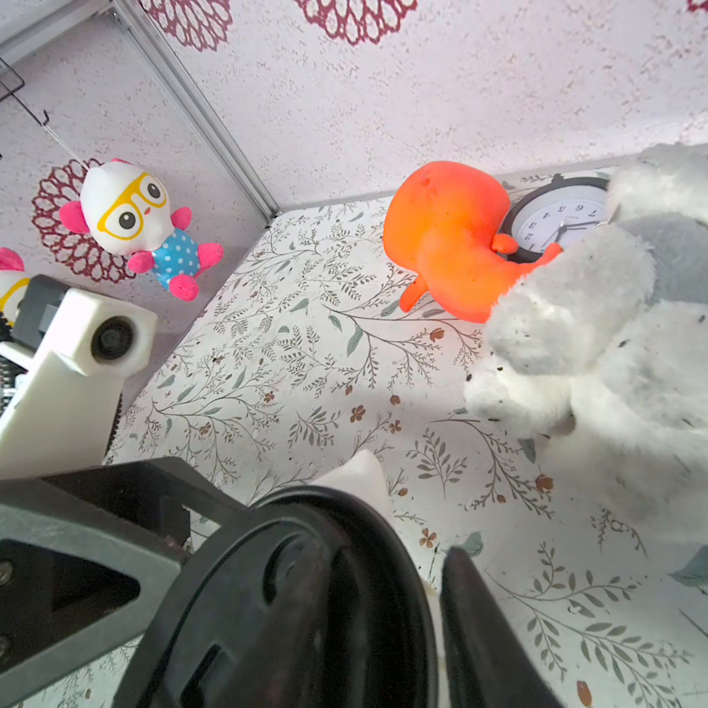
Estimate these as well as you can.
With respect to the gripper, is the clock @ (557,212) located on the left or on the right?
I'd say right.

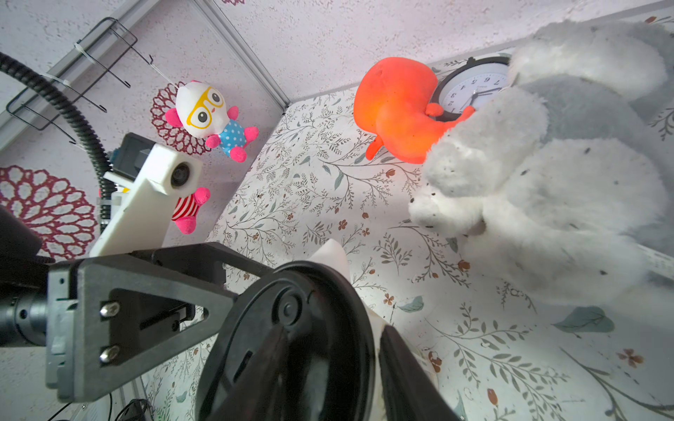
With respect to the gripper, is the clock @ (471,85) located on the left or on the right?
I'd say right.

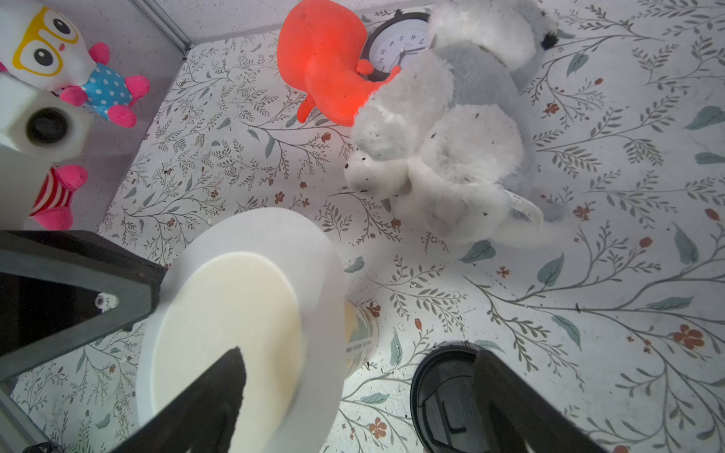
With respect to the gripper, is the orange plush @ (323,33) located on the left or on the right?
I'd say left.

